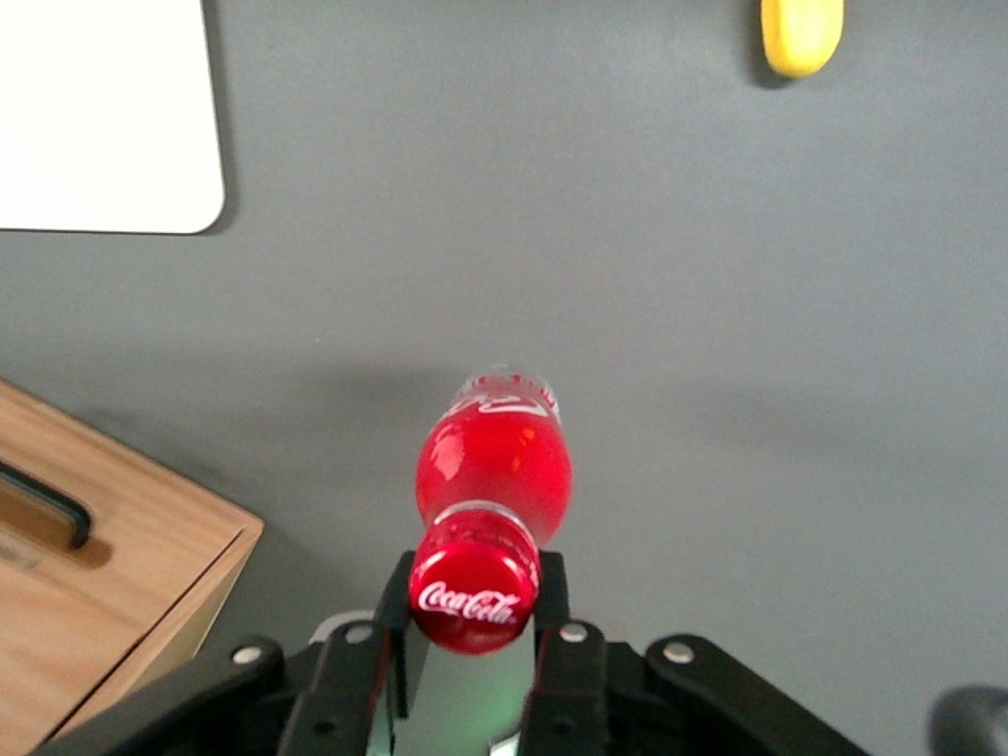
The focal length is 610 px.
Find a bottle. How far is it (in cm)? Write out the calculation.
Location: (495, 476)
Edge pixels: (416, 486), (555, 533)
Span in the image = √((555 - 416)² + (533 - 486)²) = 147 px
Real span ≈ 4.3 cm
Distance from the camera = focal length × real span / span in the image = 610 × 4.3 / 147 = 17.8 cm
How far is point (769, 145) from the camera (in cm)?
47.4
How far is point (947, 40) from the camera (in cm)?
44.8
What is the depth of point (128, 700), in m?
0.094
